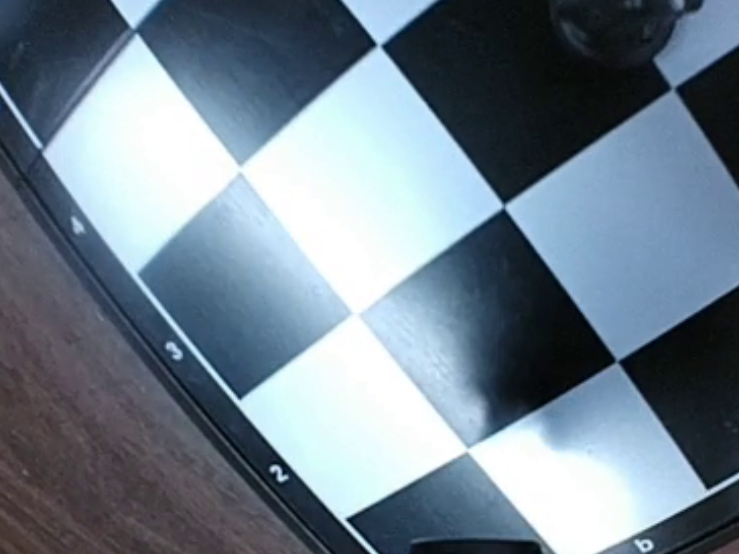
Where along the depth axis is pixel (295, 532), counting from the camera? Roughly is fine.
Answer:
Around 14 cm.
Where along the depth axis is pixel (488, 218), counting from the camera? Roughly is fine.
Answer:
Around 11 cm.
Where along the depth axis is pixel (687, 394), counting from the camera? Roughly is fine.
Answer:
Around 10 cm.
Where along the depth axis is pixel (476, 388), counting from the camera? Roughly is fine.
Answer:
Around 12 cm.
Where along the depth axis is pixel (423, 153), counting from the camera? Roughly is fine.
Answer:
Around 11 cm.
Where along the depth axis is pixel (269, 400), counting from the camera? Roughly is fine.
Answer:
Around 13 cm.
